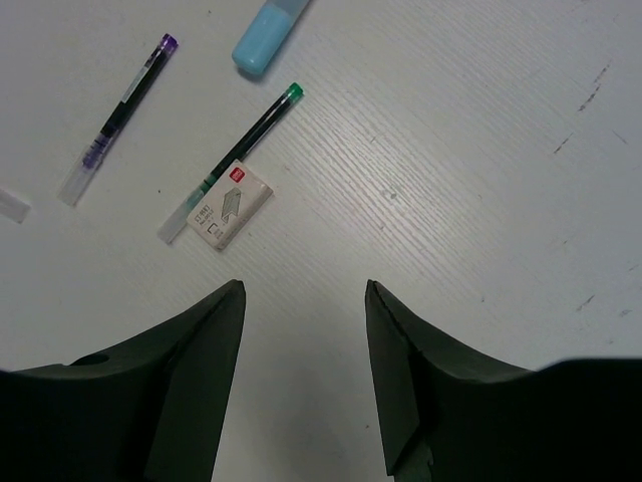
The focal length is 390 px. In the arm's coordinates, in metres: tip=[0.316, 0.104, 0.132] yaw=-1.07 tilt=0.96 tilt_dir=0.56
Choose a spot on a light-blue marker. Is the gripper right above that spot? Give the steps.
Light-blue marker: pixel (275, 19)
Where the gripper would land: (326, 283)
Offset right in the picture ≈ -0.033 m
Offset up in the picture ≈ 0.177 m
Picture right, in the arm's axes = (cos(yaw), sin(yaw)) = (cos(-1.07), sin(-1.07)) = (0.480, -0.877)
Picture up, in the arm's axes = (-sin(yaw), cos(yaw)) = (0.877, 0.480)
Move = offset right * picture right + offset up * picture up = -0.033 * (0.480, -0.877) + 0.177 * (0.877, 0.480) = (0.139, 0.114) m
Target = tip + move = (0.316, 0.104) + (0.139, 0.114) = (0.455, 0.218) m
Length of the move = sqrt(0.139^2 + 0.114^2) = 0.180 m
Lined up (within 0.02 m)? 0.180 >= 0.02, so no
